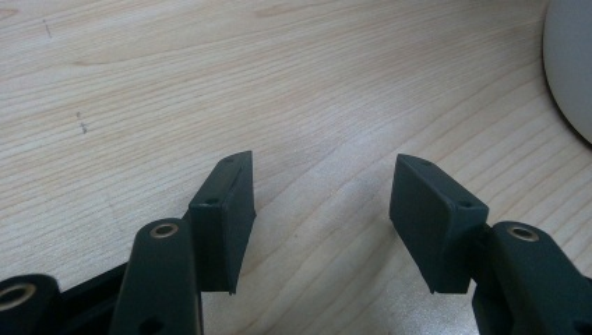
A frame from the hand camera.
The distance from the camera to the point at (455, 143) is 133 mm.
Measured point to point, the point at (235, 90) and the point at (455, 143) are 101 mm apart.
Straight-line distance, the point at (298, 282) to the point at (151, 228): 53 mm.
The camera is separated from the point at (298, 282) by 100 mm.
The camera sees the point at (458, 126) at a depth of 138 mm.
